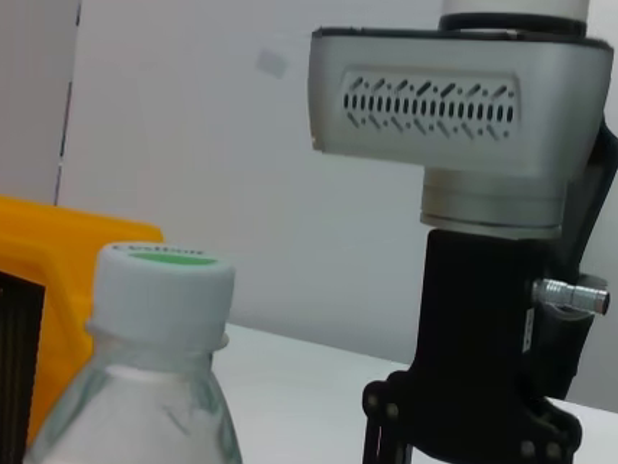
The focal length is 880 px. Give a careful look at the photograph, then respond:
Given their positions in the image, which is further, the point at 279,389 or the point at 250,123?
the point at 250,123

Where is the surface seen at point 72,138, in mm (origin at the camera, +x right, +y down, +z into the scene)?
(-235, -94, 881)

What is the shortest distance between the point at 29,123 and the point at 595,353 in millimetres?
1995

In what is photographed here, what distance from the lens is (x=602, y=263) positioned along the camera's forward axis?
2422 millimetres

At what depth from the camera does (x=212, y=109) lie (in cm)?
86.3

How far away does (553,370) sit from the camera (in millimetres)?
1930

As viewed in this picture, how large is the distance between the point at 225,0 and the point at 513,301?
1.960ft

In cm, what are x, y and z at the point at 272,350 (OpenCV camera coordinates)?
(-3.3, 10.7, 79.0)

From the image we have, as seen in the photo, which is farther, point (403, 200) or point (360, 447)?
point (403, 200)

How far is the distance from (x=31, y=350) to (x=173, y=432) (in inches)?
10.58

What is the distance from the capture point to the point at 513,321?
0.328 meters

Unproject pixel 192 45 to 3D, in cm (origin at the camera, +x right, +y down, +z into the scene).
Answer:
(-11.3, -18.1, 85.7)

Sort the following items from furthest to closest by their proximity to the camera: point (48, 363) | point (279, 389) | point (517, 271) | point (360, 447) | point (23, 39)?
1. point (23, 39)
2. point (279, 389)
3. point (360, 447)
4. point (48, 363)
5. point (517, 271)

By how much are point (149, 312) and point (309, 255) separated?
683mm

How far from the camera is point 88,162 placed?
0.882 metres

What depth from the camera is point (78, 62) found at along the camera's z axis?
870 millimetres

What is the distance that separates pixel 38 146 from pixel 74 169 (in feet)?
0.157

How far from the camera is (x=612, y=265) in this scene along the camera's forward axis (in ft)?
7.935

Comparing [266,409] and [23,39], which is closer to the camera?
[266,409]

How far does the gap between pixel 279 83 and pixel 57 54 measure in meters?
0.213

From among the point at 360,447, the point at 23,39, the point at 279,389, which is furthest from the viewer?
the point at 23,39

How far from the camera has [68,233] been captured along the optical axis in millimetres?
618

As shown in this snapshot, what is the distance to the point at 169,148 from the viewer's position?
2.863 feet
